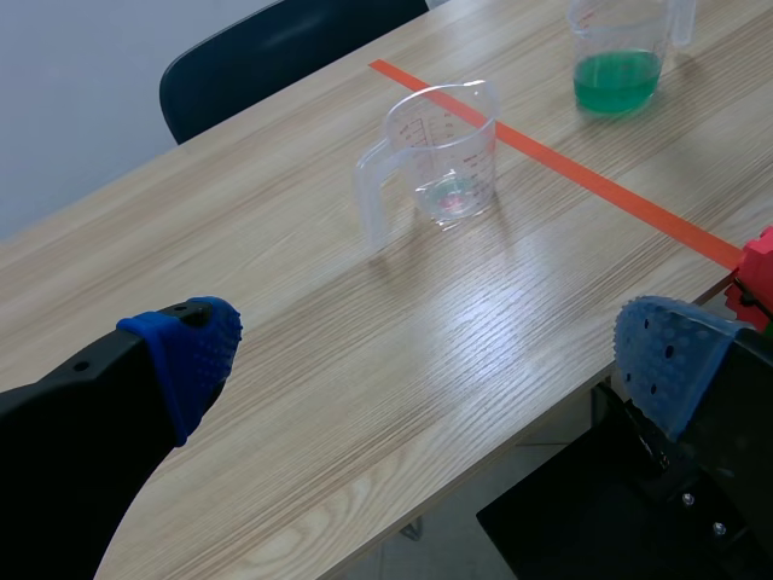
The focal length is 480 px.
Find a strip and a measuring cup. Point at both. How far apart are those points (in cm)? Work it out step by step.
Strip: at (678, 228), depth ≈ 35.3 cm
Measuring cup: at (443, 154), depth ≈ 35.7 cm
Gap across the image ≈ 18.5 cm
Depth gap = 35.7 - 35.3 = 0.4 cm
Distance = sqrt(gap across the image^2 + depth gap^2) = sqrt(18.5^2 + 0.4^2) = 18.5 cm
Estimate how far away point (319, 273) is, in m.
0.42
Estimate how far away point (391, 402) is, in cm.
32.5
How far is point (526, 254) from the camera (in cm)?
37.5
